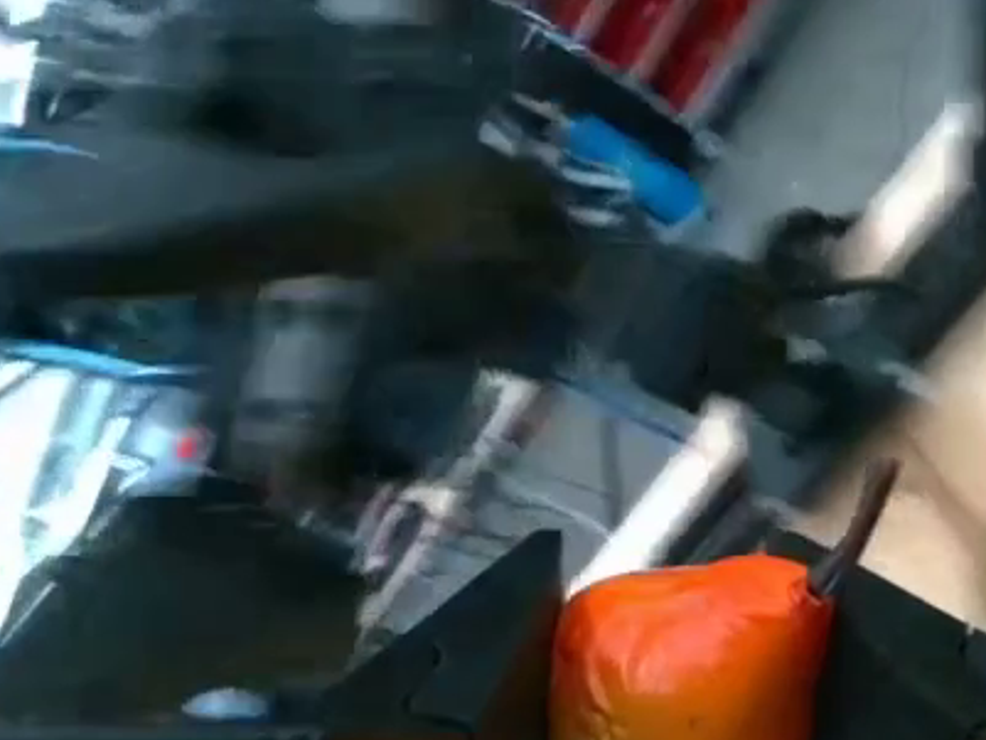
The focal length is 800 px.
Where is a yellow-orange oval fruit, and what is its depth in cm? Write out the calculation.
Position in the image: (692, 645)
Endpoints: (552, 701), (812, 701)
Apparent size = 812 − 552 = 260 px
Actual size ≈ 2.9 cm
Distance = focal length × actual size / apparent size = 800 × 2.9 / 260 = 8.9 cm
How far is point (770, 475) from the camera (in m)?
0.495
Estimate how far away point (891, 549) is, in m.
0.407
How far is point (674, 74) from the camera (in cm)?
360.3
